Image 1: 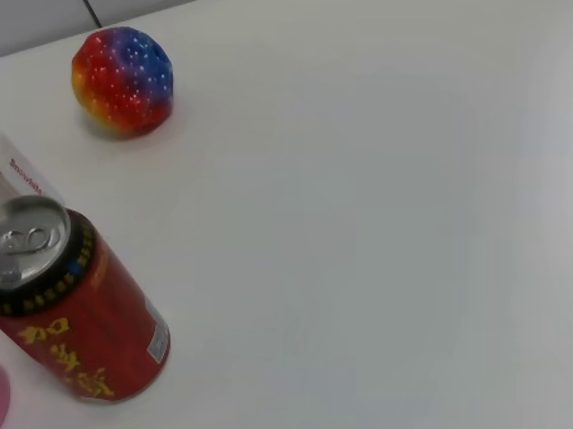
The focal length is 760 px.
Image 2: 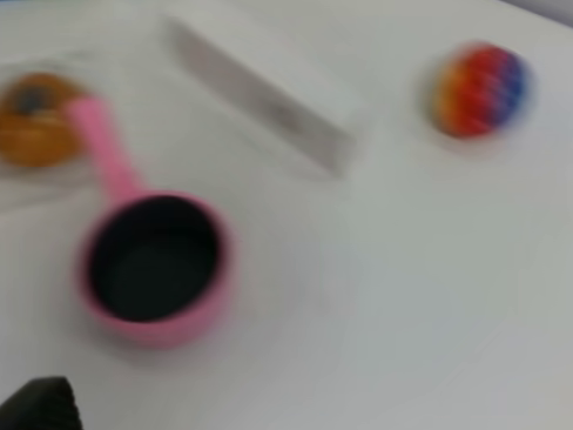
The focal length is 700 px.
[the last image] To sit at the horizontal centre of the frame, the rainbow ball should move left.
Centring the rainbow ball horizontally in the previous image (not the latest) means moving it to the right.
